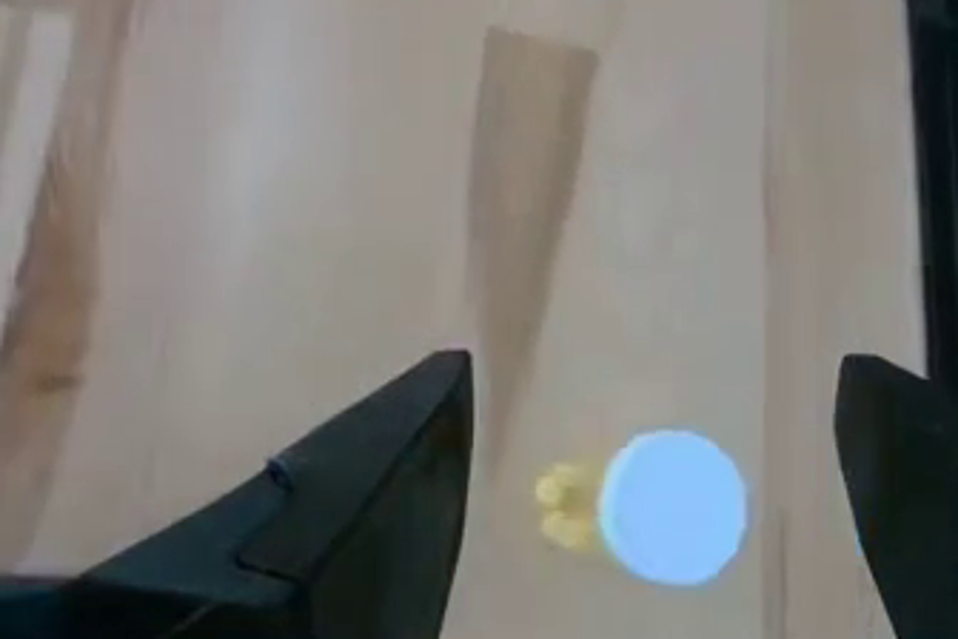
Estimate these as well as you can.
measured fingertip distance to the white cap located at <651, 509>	57 millimetres
